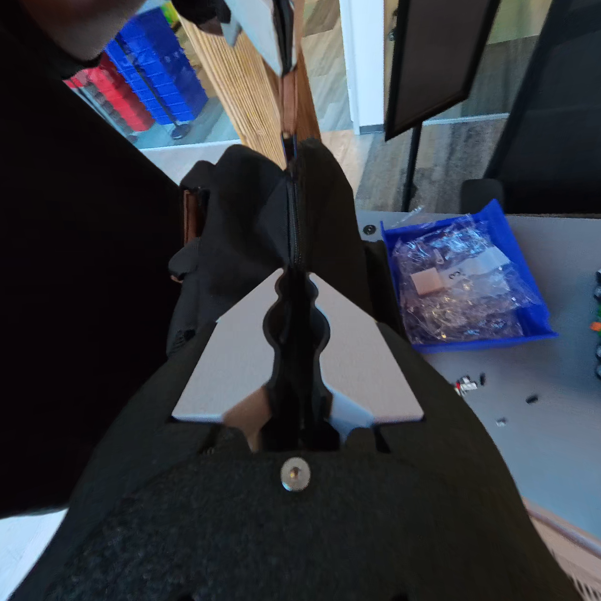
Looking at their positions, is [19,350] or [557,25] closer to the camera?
[19,350]

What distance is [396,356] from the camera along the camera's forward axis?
0.265 ft

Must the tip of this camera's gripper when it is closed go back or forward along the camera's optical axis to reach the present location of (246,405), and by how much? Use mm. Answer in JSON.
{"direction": "back", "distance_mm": 86}

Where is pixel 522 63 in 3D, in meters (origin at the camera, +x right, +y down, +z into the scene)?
(1.576, -1.683, 1.787)

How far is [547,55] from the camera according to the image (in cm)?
54.6

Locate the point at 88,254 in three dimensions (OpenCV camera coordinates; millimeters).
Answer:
(-184, -39, 219)

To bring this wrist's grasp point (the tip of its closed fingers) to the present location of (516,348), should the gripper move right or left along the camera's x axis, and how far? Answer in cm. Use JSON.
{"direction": "right", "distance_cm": 39.3}

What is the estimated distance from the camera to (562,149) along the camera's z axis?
647 millimetres

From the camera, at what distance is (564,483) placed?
0.369 m

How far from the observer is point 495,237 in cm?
48.4

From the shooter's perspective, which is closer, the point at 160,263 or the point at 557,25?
the point at 160,263

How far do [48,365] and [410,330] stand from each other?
0.504 metres

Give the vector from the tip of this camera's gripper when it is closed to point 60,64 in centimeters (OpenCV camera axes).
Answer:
(-24.7, -22.9, 10.8)

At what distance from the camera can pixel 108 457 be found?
56 mm

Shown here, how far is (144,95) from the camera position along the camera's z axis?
273.3 cm

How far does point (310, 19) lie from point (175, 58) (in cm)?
179.4

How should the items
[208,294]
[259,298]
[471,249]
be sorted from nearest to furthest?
1. [259,298]
2. [208,294]
3. [471,249]

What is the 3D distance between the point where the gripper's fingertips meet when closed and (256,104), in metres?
0.654

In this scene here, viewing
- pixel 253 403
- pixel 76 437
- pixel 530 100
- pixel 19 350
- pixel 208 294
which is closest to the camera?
pixel 253 403

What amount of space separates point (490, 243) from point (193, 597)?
23.33 inches

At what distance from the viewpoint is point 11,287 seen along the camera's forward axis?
0.583 feet

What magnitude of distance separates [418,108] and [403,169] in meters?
1.215

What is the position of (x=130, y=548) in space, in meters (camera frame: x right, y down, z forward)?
(-0.027, 0.040, 0.041)

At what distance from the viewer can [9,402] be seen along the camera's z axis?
183 mm

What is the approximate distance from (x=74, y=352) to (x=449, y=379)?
541mm

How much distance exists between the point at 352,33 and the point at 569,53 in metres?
1.408

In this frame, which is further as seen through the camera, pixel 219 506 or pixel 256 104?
pixel 256 104
